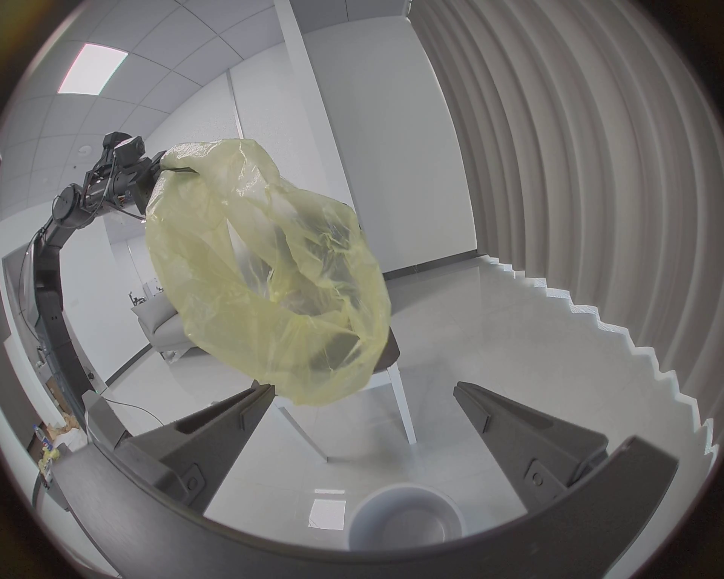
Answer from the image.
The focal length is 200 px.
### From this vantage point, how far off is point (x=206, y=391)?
3.5 feet

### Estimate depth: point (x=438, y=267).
6.7 feet

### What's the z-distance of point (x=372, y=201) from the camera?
6.0 feet

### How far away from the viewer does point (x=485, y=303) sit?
3.9 feet

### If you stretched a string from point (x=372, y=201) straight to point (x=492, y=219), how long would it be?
3.8 feet

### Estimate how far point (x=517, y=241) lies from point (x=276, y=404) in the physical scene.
5.9 feet

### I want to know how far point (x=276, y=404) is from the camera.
1.4 feet

